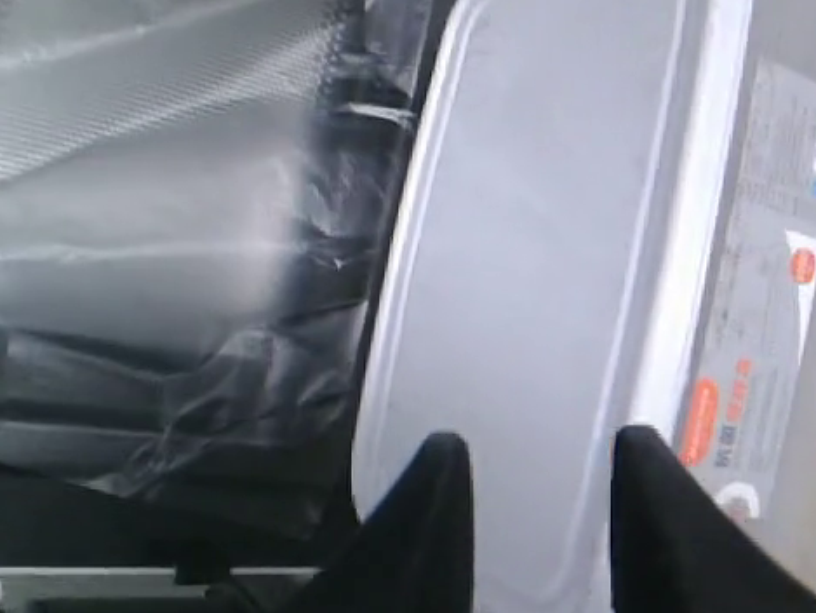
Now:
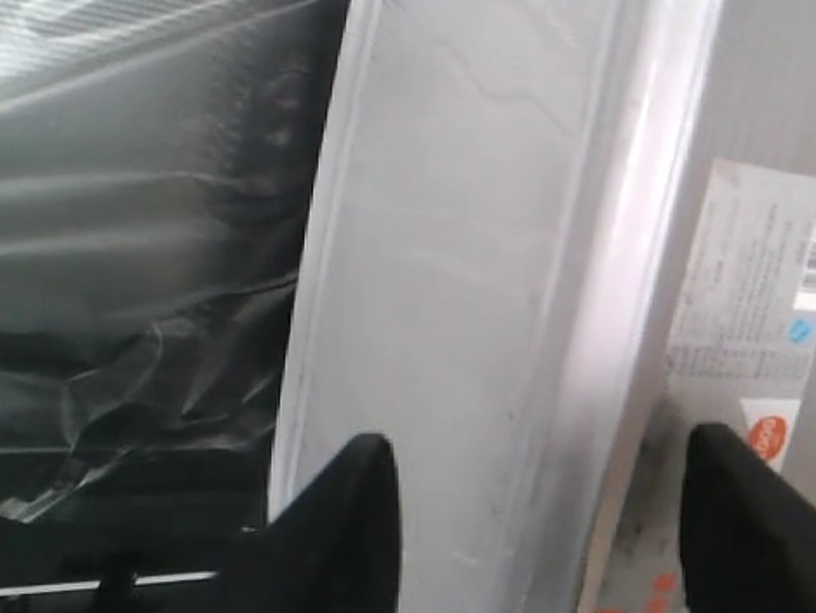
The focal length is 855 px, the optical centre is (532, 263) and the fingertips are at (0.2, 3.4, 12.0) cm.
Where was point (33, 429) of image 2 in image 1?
[134, 416]
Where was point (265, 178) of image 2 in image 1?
[348, 223]
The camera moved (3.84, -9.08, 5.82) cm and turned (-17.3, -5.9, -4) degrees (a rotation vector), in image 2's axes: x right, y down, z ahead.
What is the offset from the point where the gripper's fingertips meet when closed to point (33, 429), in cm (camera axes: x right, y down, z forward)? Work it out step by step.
Match in image 1: (134, 416)
Lens distortion: small
With the camera's turn undone = (134, 416) rotated by (17.3, 5.9, 4) degrees = (238, 131)
Parallax in y = 131 - 429 = -298 px
Pixels from centre = 131 - 263 = -132 px
Depth = (focal length * move down - pixels from centre * move ahead) / parallax = (855 * (-9.08) - (-132) * 5.82) / (-298) = (-7763.4 - (-768.24)) / (-298) = -6995.16 / (-298) = 23.5 cm
Right of the camera: about -13.5 cm
Down from the camera: about 4.5 cm
From the fingertips = (right, down, depth) - fingertips = (-13.5, 4.5, 23.5) - (0.2, 3.4, 12.0) = (-13.7, 1.1, 11.5) cm
Would closing now pinch that exact spot? no
